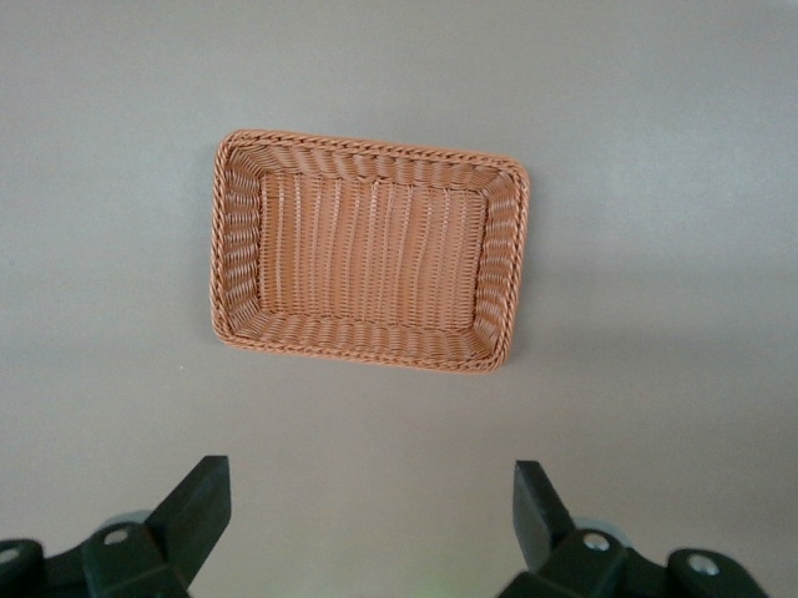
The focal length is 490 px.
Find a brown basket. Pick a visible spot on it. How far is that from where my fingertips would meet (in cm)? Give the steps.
Where the fingertips would meet: pixel (372, 486), depth ≈ 16.4 cm
Brown basket: pixel (375, 252), depth ≈ 59.3 cm
Forward = object depth - fingertip depth = 59.3 - 16.4 = 42.9 cm
Right of the fingertips ≈ -2.3 cm
Down from the fingertips ≈ -12.6 cm
Total distance = √(forward² + right² + down²) = √(42.9² + (-2.3)² + (-12.6)²) = 44.8 cm
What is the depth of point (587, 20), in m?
0.551
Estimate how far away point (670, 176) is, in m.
0.578
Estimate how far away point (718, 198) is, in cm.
58.2
